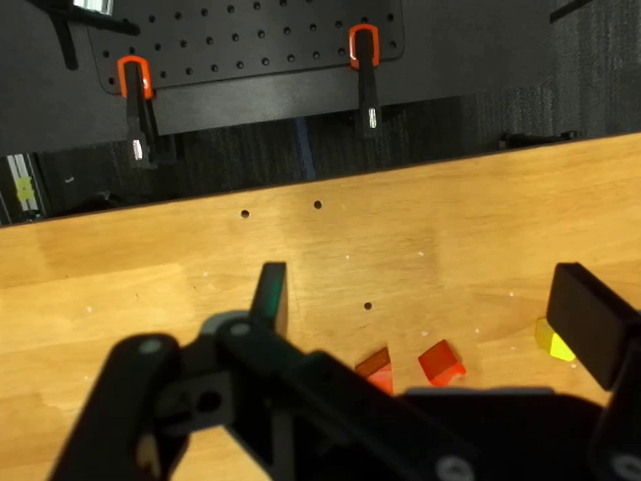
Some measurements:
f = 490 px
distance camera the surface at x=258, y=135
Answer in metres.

Around 1.432 metres.

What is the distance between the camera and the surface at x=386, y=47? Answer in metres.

The depth is 0.507 metres.

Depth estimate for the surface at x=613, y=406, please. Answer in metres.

0.083 metres, roughly.

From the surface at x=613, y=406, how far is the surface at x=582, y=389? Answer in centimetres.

Approximately 61.0 centimetres.

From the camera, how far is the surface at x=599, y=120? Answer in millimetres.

I'd say 1415 millimetres.

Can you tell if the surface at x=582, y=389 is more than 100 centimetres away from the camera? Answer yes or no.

No.

